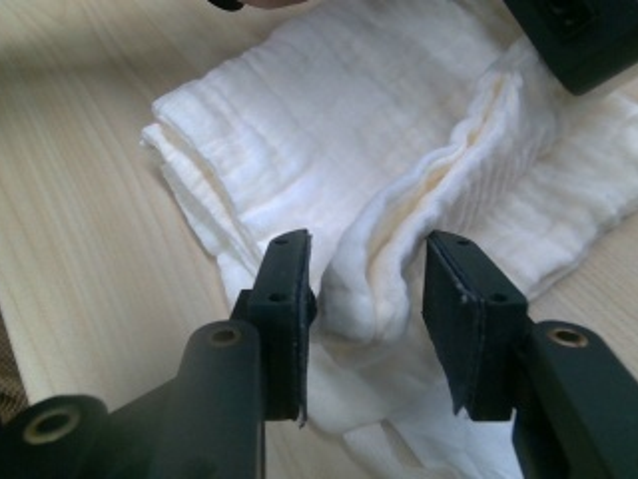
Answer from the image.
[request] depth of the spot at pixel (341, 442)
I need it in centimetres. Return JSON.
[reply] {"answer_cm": 11.6}
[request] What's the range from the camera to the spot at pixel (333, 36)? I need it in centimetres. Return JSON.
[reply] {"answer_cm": 16.4}
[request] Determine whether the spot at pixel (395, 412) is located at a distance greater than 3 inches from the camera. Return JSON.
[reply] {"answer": true}
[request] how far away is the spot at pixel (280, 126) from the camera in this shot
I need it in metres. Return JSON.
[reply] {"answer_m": 0.153}
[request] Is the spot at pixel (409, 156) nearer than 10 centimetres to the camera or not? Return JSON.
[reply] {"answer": false}
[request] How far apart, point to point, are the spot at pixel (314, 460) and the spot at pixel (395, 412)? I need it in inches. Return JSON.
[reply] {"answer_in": 1.0}
